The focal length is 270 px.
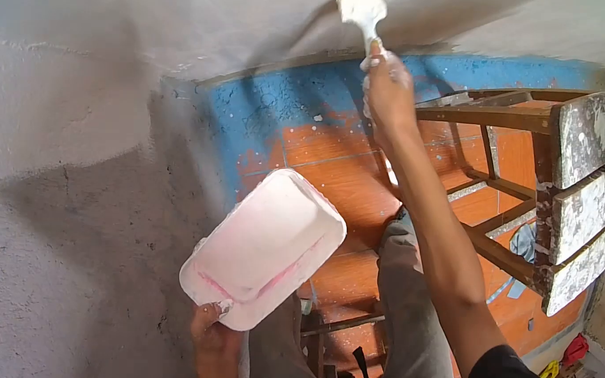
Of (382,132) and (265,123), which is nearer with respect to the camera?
(382,132)

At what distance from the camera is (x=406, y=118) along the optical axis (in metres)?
0.280

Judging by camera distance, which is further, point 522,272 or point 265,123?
point 265,123

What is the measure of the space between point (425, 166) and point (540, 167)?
15.6 centimetres

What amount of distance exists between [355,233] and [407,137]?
0.729 metres

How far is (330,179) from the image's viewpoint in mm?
911

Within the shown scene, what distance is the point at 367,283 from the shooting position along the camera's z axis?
100.9 centimetres

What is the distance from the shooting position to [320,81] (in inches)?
32.70

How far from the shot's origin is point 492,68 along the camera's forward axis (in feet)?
2.640

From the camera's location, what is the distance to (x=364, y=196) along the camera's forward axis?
921 mm

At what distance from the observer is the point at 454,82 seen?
0.824m

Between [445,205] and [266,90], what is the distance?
2.336 ft

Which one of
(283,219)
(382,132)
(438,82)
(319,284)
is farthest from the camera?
(319,284)

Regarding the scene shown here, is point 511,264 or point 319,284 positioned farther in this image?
point 319,284

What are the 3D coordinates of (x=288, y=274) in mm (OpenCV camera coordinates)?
(-19, 108, 336)

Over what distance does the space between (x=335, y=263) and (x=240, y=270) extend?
686 mm

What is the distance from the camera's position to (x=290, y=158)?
890 millimetres

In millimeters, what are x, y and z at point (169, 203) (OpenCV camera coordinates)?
(-287, 32, 538)

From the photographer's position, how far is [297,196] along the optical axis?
341 millimetres

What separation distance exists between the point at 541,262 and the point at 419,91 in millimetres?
744

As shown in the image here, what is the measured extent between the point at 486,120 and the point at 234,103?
0.744 m

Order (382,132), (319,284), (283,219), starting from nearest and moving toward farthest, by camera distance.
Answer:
(382,132)
(283,219)
(319,284)

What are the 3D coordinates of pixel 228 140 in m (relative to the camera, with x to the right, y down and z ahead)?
(-0.245, -0.159, 0.870)
